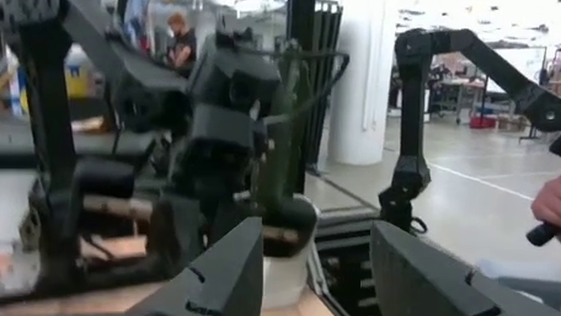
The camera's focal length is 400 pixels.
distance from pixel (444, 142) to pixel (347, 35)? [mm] 2220mm.
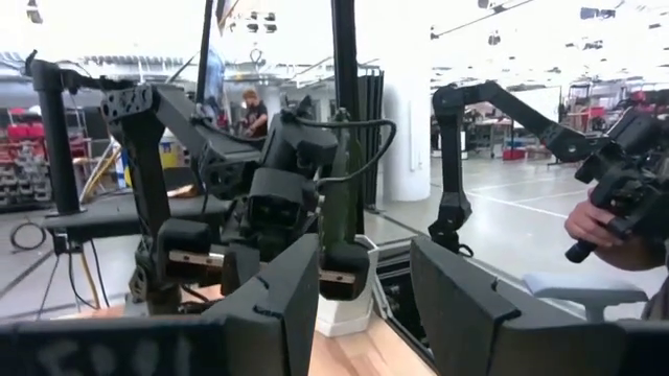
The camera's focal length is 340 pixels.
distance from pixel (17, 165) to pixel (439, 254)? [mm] 5803mm.
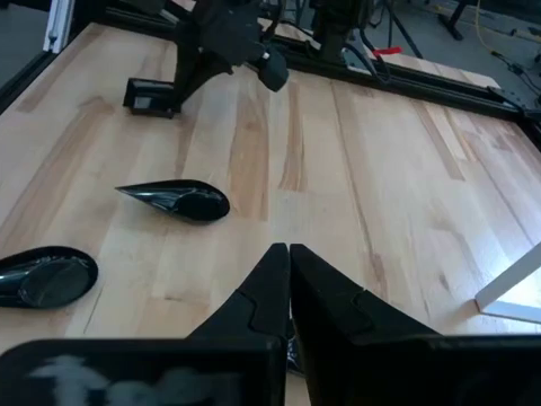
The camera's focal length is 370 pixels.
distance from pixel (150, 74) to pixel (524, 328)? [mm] 493mm.
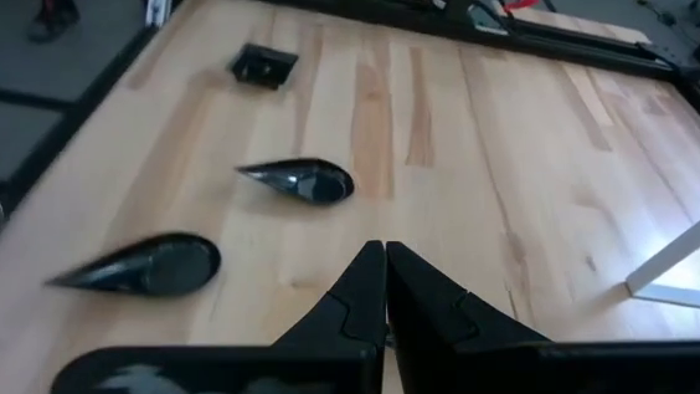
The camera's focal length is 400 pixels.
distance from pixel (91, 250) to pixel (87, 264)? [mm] 30mm.
